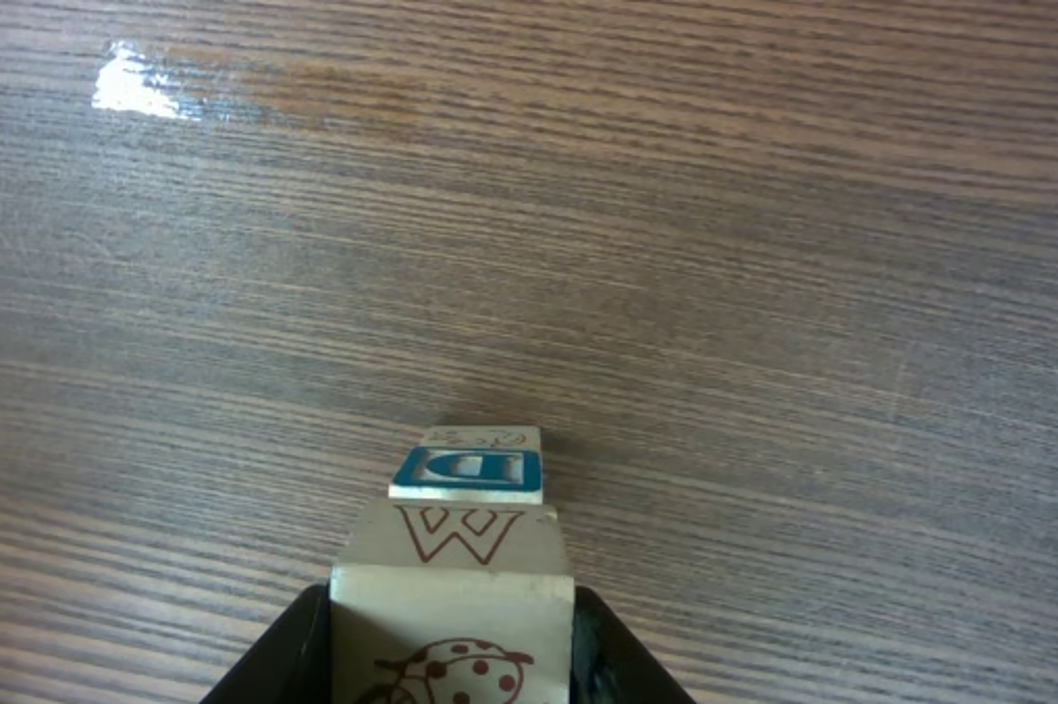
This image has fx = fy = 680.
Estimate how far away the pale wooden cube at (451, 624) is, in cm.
8.3
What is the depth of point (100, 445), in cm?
20.1
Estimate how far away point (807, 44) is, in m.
0.166
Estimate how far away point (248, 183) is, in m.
0.185
